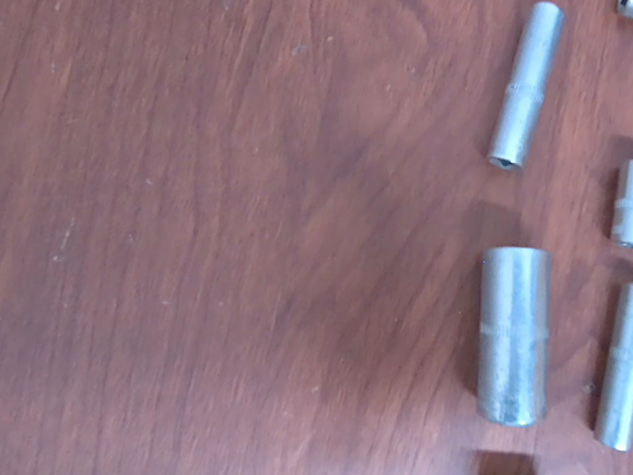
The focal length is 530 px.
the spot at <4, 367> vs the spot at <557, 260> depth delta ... 1.0 inches
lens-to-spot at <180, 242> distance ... 6.8 inches
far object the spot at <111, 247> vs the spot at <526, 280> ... the spot at <111, 247>
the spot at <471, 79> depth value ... 6.4 inches
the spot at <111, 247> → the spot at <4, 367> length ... 1.7 inches
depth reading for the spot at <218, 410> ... 6.7 inches
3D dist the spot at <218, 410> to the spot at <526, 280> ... 3.8 inches
